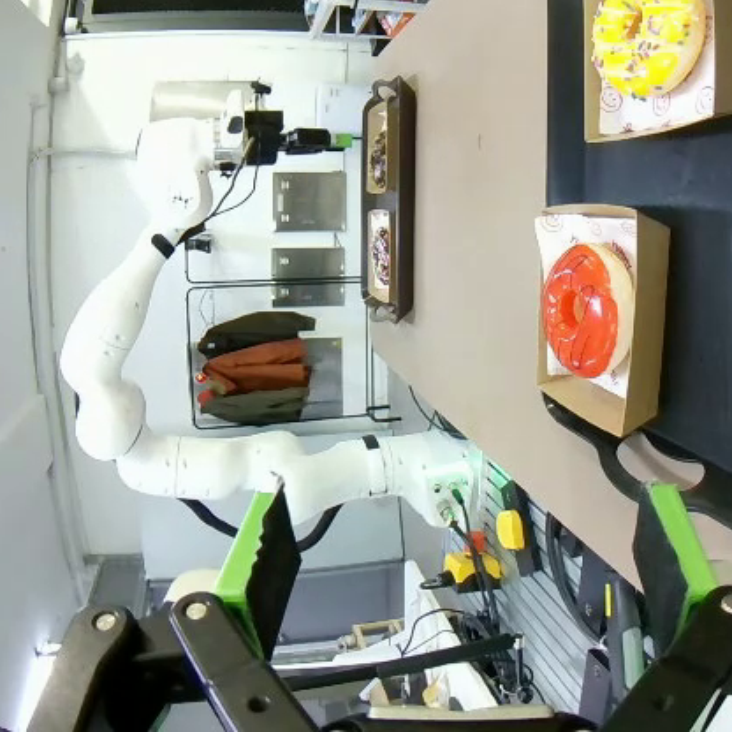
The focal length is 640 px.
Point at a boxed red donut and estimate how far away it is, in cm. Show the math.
Pixel: (602, 252)
Endpoints: (590, 421), (604, 205)
Span in the image = √((604 − 590)² + (421 − 205)²) = 216 px
True span ≈ 15.2 cm
Depth = focal length × true span / span in the image = 640 × 15.2 / 216 = 45.0 cm
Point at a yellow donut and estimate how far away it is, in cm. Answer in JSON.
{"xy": [650, 20], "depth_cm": 34.2}
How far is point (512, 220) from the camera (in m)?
0.63
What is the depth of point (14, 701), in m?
2.28
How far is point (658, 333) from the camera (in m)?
0.39
